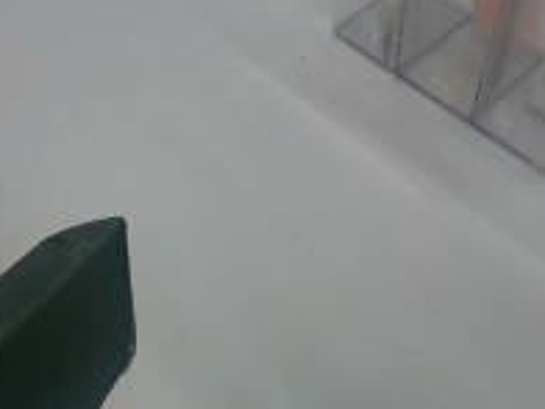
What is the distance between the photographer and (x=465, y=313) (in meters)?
0.205

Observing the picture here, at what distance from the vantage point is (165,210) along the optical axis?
0.785 ft

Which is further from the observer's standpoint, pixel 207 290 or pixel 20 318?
pixel 207 290

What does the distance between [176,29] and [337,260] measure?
0.489 ft

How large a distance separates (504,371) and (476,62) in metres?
0.115

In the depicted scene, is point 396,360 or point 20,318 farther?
point 396,360

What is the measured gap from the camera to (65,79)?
285 millimetres

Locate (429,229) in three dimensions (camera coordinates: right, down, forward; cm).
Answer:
(6.0, 1.0, 22.5)

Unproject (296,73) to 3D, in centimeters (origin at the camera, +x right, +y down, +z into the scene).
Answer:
(1.1, -6.0, 27.8)

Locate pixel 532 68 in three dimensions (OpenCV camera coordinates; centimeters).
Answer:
(9.3, -4.9, 20.8)

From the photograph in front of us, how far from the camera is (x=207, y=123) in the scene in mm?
263

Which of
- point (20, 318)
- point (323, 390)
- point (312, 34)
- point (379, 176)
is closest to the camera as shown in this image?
point (20, 318)

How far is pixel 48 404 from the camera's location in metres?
0.075

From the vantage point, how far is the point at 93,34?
0.301 m

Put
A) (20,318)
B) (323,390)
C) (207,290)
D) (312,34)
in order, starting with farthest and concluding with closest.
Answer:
1. (312,34)
2. (207,290)
3. (323,390)
4. (20,318)

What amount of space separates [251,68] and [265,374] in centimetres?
14.5

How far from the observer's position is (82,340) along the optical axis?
82mm

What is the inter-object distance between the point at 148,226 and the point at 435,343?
4.50 inches

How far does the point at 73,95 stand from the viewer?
27.8 centimetres

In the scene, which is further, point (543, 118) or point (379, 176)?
point (379, 176)

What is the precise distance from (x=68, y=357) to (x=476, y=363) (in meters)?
0.152

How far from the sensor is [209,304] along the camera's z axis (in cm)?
21.4

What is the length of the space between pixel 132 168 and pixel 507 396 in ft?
0.542
